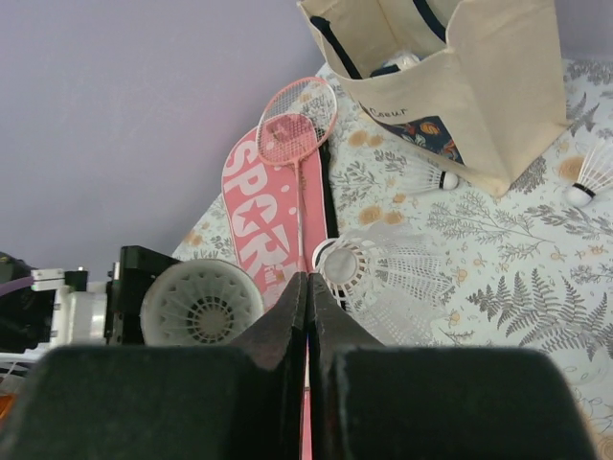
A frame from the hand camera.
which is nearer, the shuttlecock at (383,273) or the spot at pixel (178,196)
the shuttlecock at (383,273)

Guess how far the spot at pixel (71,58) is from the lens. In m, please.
around 0.629m

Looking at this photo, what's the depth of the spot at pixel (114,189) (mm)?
around 760mm

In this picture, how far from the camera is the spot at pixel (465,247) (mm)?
around 513mm

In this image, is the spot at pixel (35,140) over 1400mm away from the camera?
no

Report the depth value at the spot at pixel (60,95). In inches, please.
around 25.2in

